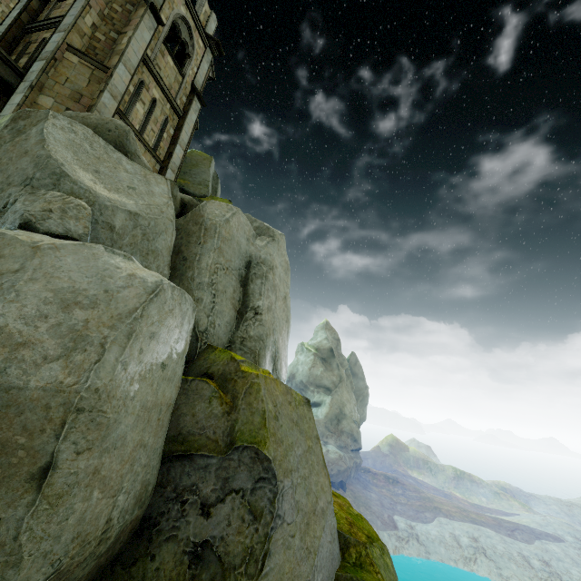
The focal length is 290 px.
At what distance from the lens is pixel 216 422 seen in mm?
7422

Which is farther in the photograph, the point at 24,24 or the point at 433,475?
the point at 433,475

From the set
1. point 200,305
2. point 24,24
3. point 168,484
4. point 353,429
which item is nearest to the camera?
point 168,484

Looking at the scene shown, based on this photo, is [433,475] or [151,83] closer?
[151,83]

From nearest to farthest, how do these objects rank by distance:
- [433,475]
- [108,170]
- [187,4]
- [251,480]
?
[251,480] < [108,170] < [187,4] < [433,475]

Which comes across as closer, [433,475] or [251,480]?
[251,480]

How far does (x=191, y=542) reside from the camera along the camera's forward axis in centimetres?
620

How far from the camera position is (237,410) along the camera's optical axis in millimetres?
7699

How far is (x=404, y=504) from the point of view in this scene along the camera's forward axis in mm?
44969

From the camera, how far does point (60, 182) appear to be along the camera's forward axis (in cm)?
679

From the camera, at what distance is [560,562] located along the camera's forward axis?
35781 millimetres

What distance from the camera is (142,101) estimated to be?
45.9 feet

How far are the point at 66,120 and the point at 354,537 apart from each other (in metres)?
15.0

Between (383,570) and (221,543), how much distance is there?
6.00m

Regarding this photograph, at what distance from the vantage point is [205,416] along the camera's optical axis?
7.41 meters

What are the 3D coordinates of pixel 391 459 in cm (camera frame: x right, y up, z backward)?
(2300, -3847, -6600)

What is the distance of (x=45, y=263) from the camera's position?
192 inches

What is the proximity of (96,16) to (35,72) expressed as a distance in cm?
425

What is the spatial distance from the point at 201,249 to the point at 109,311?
21.4ft

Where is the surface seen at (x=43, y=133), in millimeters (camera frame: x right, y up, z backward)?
(-6104, 3864, -7168)

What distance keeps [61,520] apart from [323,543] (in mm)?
6447

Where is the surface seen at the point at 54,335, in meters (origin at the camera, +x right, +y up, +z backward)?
(-3.44, -0.65, -4.22)

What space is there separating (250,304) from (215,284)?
2.01 m
